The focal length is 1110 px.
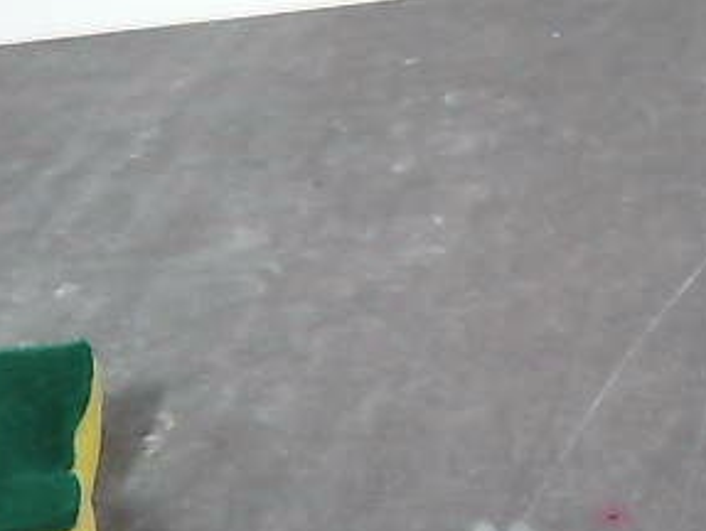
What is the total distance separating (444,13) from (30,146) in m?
0.27

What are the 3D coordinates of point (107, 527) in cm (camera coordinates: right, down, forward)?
(-7.3, 7.9, 34.0)

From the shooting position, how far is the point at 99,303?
46.7 centimetres

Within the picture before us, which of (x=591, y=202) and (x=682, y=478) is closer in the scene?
(x=682, y=478)

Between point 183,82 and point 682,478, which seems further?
point 183,82

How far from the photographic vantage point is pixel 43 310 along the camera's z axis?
47.0 cm

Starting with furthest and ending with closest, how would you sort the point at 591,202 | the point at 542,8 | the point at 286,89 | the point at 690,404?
the point at 542,8
the point at 286,89
the point at 591,202
the point at 690,404

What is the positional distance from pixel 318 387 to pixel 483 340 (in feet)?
0.20

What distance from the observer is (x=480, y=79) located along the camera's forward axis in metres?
0.61

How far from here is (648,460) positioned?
1.029ft

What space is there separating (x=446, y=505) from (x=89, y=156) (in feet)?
1.18

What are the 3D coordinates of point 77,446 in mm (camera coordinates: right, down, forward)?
(-80, 53, 336)

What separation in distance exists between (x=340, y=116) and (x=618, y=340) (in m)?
0.27

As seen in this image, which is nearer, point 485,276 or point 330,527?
point 330,527

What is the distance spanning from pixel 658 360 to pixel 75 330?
9.01 inches

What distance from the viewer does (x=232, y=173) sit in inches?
22.10

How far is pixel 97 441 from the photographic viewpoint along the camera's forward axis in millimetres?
361

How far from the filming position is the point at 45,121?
0.67 meters

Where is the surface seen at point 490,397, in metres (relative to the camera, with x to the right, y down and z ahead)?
(0.044, 0.043, 0.357)

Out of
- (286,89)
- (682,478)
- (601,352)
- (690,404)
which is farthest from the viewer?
(286,89)

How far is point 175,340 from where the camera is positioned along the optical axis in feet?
1.41

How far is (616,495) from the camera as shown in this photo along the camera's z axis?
304 millimetres

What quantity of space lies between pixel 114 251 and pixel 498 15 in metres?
0.32
